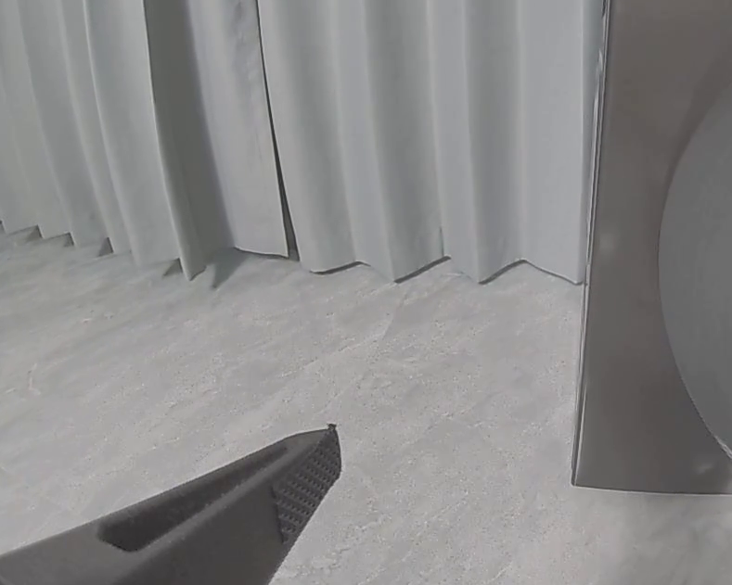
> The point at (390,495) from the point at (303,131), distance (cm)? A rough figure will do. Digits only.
74
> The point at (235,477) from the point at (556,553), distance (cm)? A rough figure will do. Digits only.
64
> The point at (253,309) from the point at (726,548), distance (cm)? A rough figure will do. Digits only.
103
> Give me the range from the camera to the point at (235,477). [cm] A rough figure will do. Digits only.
9
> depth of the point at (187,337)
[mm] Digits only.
1130
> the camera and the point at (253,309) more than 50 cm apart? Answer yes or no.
yes
